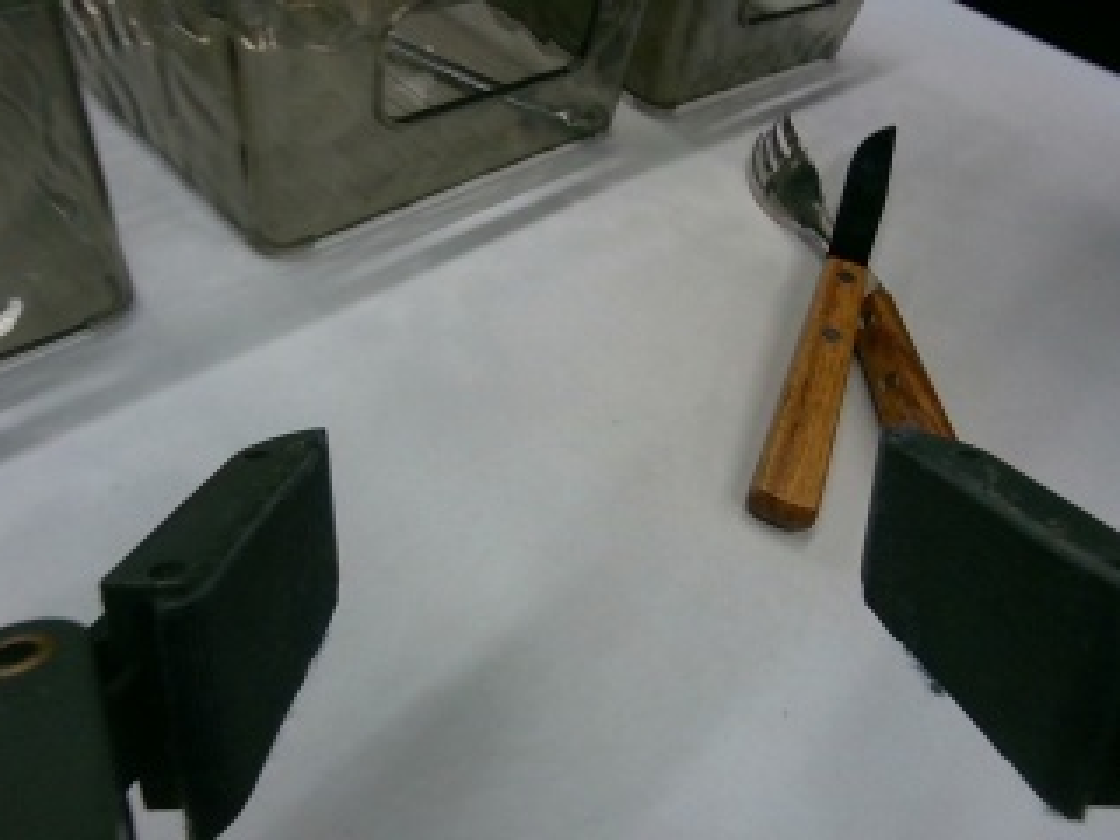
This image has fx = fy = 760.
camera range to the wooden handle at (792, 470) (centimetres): 18.0
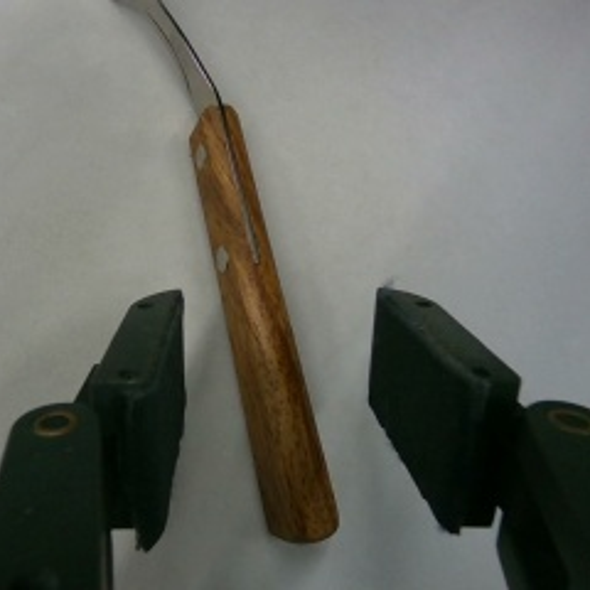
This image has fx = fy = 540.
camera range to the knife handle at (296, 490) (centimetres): 10.4
